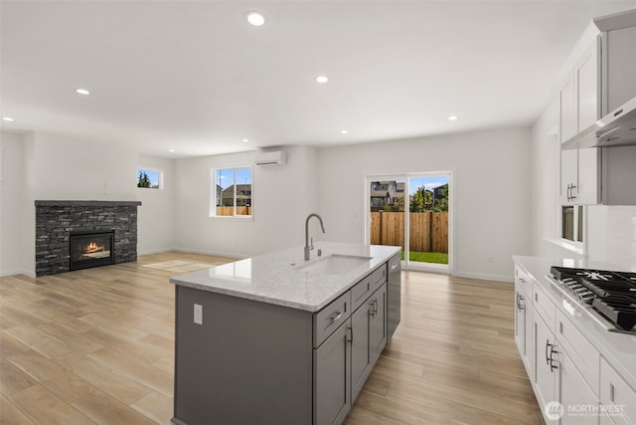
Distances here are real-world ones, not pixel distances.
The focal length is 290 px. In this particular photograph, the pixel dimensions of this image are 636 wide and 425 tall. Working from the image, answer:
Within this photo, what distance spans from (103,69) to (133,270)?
4.28 m

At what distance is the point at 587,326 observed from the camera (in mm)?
1113

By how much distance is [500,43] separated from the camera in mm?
2375

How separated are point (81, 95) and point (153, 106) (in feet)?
2.49

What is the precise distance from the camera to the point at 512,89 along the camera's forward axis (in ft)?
10.9

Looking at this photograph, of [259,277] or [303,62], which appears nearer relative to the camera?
[259,277]

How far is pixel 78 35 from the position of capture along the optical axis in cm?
229

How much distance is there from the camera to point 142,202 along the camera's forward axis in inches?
299

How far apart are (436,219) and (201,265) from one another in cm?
504

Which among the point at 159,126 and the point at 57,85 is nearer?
the point at 57,85

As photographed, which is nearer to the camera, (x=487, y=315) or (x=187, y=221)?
(x=487, y=315)

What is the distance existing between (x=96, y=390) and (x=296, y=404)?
1.72m

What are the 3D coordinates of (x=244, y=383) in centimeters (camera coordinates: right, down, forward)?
(-38, 89, 150)

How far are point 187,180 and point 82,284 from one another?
3.93 m

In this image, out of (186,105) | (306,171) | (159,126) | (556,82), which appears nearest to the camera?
(556,82)

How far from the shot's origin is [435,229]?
18.7ft

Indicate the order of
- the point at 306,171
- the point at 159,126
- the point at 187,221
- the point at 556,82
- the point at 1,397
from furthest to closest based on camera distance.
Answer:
the point at 187,221 → the point at 306,171 → the point at 159,126 → the point at 556,82 → the point at 1,397

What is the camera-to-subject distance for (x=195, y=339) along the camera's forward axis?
1654mm

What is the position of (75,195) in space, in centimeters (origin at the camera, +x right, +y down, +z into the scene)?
(-489, -34, 582)

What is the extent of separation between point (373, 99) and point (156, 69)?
7.89 feet

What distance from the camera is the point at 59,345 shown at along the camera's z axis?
8.97ft

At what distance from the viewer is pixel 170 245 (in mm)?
8336

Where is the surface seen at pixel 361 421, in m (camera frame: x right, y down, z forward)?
(0.27, 1.30, 1.80)
